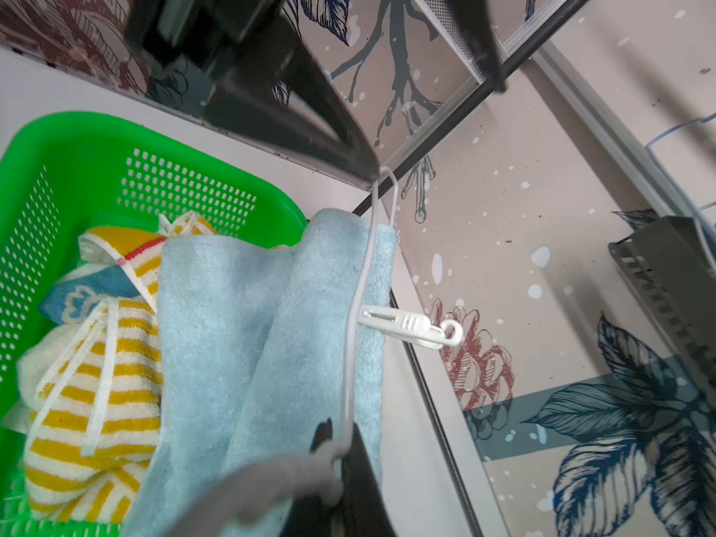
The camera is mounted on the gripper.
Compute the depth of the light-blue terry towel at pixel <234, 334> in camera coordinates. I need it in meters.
0.192 meters
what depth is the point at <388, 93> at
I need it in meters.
0.625 meters
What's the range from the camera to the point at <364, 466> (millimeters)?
75 millimeters
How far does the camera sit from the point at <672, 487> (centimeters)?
45.8 centimeters
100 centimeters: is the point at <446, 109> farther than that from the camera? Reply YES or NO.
NO
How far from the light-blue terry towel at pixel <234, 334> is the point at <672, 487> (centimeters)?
63.3 centimeters
